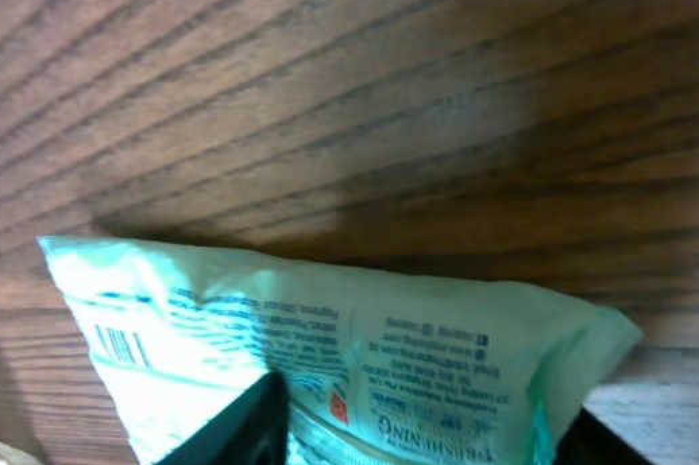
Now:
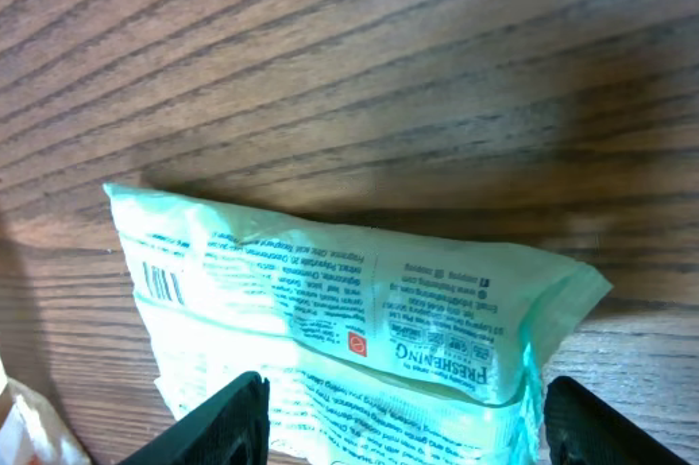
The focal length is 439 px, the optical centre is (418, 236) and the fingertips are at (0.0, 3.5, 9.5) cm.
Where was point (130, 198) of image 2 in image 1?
[71, 252]
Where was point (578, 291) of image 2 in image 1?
[599, 343]
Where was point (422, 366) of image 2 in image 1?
[409, 445]
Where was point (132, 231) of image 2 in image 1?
[78, 291]
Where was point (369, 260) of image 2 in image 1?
[344, 315]
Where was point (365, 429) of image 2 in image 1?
out of view
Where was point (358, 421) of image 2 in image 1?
out of view
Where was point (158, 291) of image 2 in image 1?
[118, 354]
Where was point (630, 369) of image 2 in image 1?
[657, 421]
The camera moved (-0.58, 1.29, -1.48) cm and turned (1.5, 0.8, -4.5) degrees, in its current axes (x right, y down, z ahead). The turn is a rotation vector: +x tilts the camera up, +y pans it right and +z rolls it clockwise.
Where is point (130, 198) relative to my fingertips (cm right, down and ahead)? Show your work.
Match in image 1: (71, 252)
Lens distortion: small
With the camera's turn undone = (71, 252) rotated by (-1.5, -0.8, 4.5) degrees = (60, 236)
Parallax in x = 60 − 130 = -70 px
Pixels from centre = 60 − 418 = -358 px
Depth = (focal length × move right − pixels from centre × move ahead) / parallax = (439 × (-0.58) − (-358) × (-1.48)) / (-70) = (-254.62 − 529.84) / (-70) = -784.46 / (-70) = 11.2 cm
Right of the camera = (x − centre x) × depth / focal length = (130 − 418) × 11.2 / 439 = -7.3 cm
Down from the camera = (y − centre y) × depth / focal length = (198 − 236) × 11.2 / 439 = -1.0 cm
From the fingertips = (right, down, depth) − fingertips = (-7.3, -1.0, 11.2) − (0.0, 3.5, 9.5) = (-7.3, -4.5, 1.7) cm
Between the fingers? no
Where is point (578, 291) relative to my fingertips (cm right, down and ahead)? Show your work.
Match in image 1: (599, 343)
Lens distortion: small
With the camera's turn undone = (599, 343) rotated by (-1.5, -0.8, 4.5) degrees = (584, 368)
Parallax in y = 368 − 291 = 77 px
Pixels from centre = 368 − 236 = 132 px
Depth = (focal length × move down − pixels from centre × move ahead) / parallax = (439 × 1.29 − 132 × (-1.48)) / 77 = (566.31 − (-195.36)) / 77 = 761.67 / 77 = 9.9 cm
Right of the camera = (x − centre x) × depth / focal length = (578 − 418) × 9.9 / 439 = 3.6 cm
Down from the camera = (y − centre y) × depth / focal length = (291 − 236) × 9.9 / 439 = 1.2 cm
From the fingertips = (right, down, depth) − fingertips = (3.6, 1.2, 9.9) − (0.0, 3.5, 9.5) = (3.6, -2.3, 0.4) cm
Between the fingers? no
